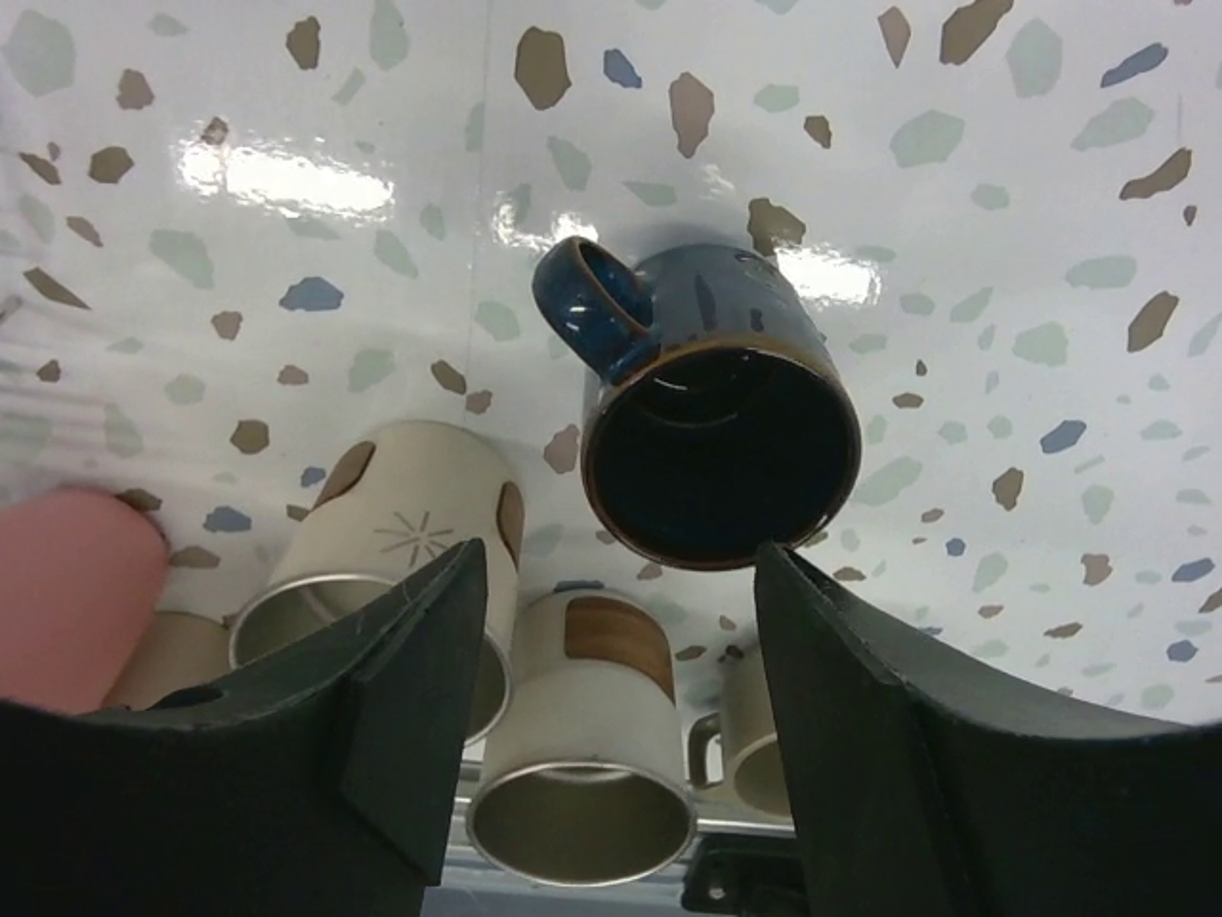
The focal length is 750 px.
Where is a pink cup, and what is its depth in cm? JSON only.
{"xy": [83, 558], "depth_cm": 24.2}
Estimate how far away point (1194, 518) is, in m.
0.285
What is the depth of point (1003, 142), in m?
0.206
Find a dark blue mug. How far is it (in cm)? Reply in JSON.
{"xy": [722, 430], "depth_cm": 22.2}
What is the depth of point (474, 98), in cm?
19.8
